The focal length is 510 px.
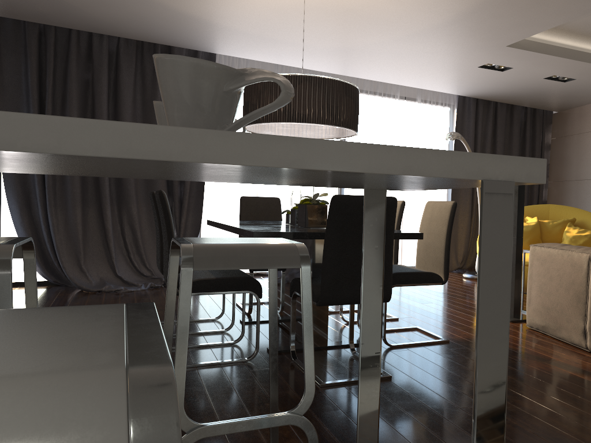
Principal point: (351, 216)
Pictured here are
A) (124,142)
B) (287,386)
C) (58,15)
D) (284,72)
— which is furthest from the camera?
(284,72)

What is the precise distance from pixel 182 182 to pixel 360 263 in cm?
371

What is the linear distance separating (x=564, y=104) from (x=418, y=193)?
2.54 meters

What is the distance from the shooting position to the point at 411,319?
13.5ft

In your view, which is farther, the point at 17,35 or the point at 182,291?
the point at 17,35

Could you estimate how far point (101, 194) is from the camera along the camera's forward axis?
5.10m

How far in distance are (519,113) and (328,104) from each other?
5.45 m

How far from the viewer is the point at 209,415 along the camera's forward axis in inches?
85.0

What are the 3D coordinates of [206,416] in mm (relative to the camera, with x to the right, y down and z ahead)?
(-616, 848, 2154)

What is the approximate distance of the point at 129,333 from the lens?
429mm

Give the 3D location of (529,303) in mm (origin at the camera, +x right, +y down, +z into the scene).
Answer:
(1355, 660, 3862)

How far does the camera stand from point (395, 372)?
110 inches

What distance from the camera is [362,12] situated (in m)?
4.18

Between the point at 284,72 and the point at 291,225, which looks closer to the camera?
the point at 291,225

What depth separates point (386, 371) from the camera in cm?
281

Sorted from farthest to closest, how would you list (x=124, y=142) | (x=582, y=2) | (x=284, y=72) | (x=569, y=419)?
(x=284, y=72) > (x=582, y=2) > (x=569, y=419) > (x=124, y=142)

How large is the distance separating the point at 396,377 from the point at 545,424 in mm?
799

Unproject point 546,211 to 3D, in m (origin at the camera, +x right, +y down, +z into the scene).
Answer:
(2.43, -0.06, 6.31)

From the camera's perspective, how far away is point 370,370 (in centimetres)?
140

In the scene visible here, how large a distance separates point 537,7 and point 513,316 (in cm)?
248

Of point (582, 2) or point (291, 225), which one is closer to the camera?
point (291, 225)

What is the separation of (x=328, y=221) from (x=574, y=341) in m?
2.00

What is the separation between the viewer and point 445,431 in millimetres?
2075
